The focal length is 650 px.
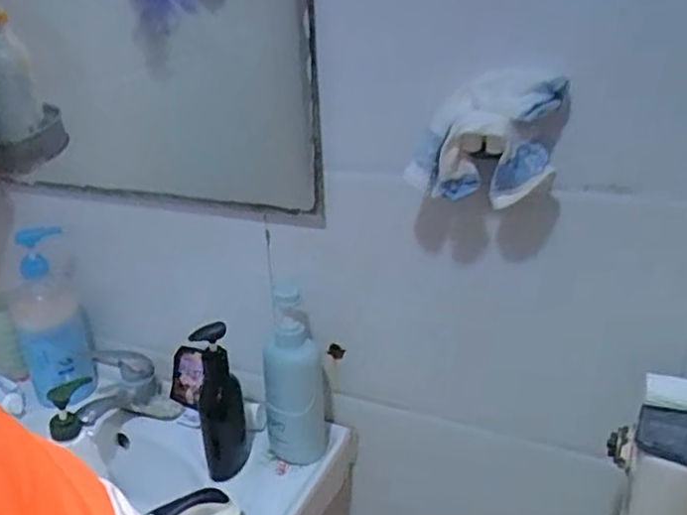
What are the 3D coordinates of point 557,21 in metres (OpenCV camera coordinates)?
(0.148, -0.164, 0.468)

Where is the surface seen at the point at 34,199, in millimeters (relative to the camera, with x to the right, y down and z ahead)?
(-446, -83, 911)

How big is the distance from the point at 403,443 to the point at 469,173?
39.5cm

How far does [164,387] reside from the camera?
0.954m

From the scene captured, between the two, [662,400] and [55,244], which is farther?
[55,244]

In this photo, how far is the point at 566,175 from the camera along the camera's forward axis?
2.022ft

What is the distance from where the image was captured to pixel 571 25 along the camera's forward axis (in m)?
0.483

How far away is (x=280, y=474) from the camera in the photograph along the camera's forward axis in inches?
31.47

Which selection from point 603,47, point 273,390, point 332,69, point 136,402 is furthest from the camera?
point 332,69

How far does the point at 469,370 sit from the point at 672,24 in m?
0.441

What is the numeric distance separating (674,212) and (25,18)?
4.762 ft

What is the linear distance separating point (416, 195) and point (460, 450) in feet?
1.136

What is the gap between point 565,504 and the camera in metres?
0.792

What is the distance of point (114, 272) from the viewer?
36.33 inches

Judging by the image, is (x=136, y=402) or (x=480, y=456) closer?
(x=480, y=456)

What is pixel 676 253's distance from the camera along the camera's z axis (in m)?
0.656

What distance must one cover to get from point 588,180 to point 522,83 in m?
0.107

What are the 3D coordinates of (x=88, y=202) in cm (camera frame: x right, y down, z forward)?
(-35.5, -7.6, 88.6)

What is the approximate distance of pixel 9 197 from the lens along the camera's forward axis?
91.5 centimetres

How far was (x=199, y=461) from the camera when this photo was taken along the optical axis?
848 millimetres

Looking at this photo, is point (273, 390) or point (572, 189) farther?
point (273, 390)

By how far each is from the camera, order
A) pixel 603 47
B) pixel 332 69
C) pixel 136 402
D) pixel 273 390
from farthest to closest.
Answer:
1. pixel 332 69
2. pixel 136 402
3. pixel 273 390
4. pixel 603 47

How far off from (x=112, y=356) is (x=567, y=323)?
59.1cm
